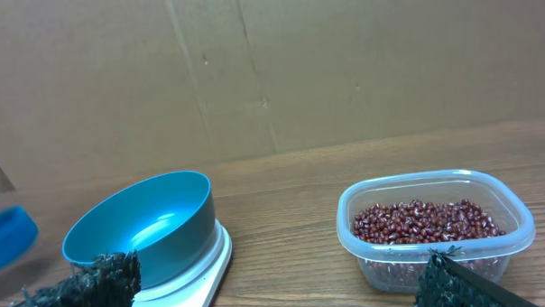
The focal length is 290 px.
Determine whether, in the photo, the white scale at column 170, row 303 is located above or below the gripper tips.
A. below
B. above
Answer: A. below
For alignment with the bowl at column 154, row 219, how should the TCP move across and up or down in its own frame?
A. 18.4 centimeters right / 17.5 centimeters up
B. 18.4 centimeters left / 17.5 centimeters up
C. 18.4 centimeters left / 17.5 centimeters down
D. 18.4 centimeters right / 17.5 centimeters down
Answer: C. 18.4 centimeters left / 17.5 centimeters down
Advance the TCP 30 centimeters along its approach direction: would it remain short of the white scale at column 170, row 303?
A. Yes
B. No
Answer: B. No
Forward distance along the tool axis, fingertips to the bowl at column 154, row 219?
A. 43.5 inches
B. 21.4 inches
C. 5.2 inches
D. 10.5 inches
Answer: D. 10.5 inches
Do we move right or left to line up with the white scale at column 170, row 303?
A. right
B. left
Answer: B. left
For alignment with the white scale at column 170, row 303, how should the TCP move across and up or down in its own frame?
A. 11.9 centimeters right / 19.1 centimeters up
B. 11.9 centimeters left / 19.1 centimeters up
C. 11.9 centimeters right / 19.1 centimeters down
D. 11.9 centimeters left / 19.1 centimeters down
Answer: D. 11.9 centimeters left / 19.1 centimeters down
